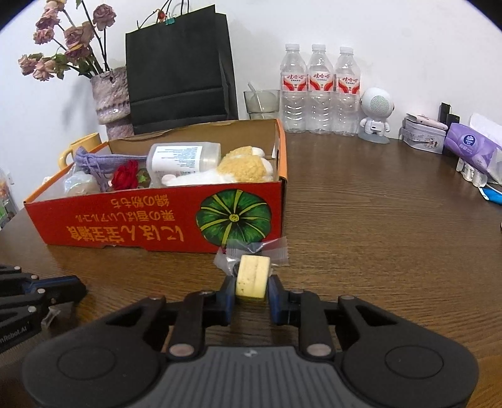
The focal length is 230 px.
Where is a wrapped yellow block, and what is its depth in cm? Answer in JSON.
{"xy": [252, 276], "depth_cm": 14.4}
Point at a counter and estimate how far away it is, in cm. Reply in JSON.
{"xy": [376, 204], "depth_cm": 25.9}
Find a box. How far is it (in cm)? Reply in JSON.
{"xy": [163, 216], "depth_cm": 18.3}
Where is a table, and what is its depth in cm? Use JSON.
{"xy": [376, 219], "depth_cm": 23.4}
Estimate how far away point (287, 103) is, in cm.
49.0
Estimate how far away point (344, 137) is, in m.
0.503
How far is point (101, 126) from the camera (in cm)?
63.5
